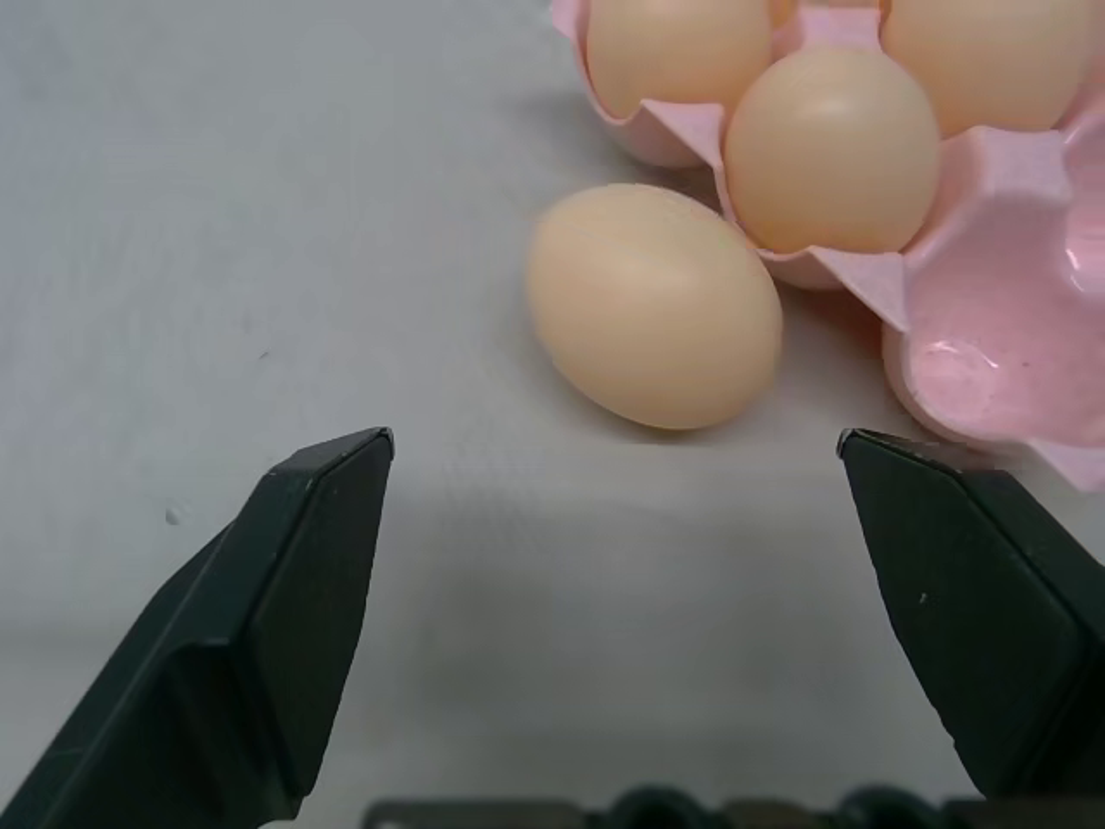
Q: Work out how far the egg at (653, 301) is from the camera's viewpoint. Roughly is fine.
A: about 11 centimeters
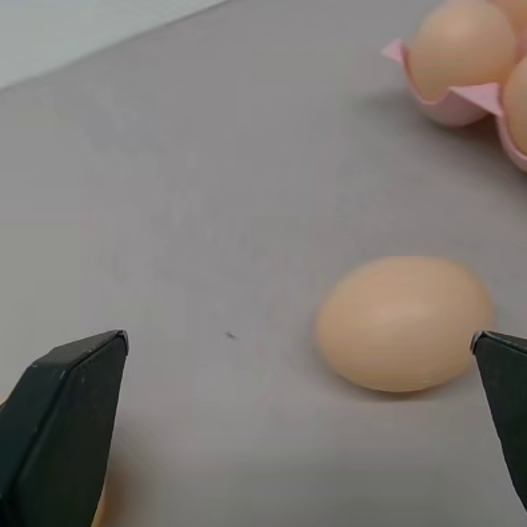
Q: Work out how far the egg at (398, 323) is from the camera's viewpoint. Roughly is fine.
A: about 14 centimeters
